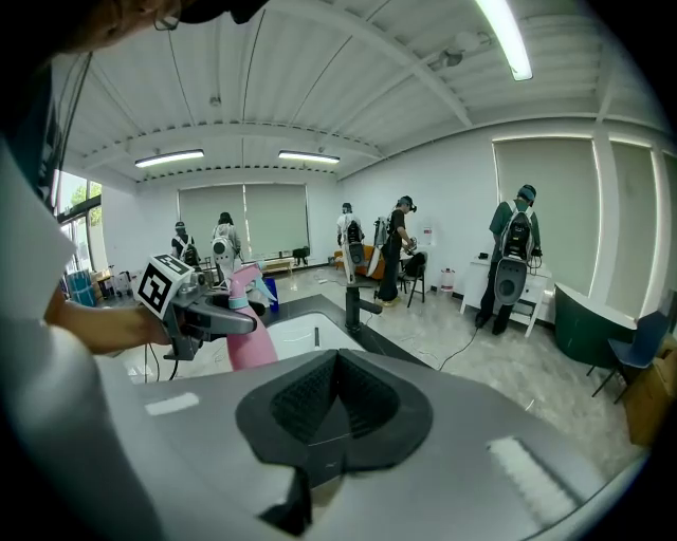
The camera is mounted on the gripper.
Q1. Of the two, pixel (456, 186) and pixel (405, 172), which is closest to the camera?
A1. pixel (456, 186)

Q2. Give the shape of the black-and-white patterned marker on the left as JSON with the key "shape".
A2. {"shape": "square"}

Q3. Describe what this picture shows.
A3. A wide-angle view of a bright white room where several people wearing backpack-like gear stand around, with a gripper and a pink spray bottle in the foreground.

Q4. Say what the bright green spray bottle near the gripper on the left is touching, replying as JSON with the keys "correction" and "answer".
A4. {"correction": "the spray bottle is pink and light blue, not bright green", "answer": "the gripper on the left"}

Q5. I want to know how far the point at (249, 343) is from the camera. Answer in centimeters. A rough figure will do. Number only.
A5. 21

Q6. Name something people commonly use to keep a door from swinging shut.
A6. A doorstop

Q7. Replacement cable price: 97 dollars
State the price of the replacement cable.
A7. The replacement cable costs 97 dollars.

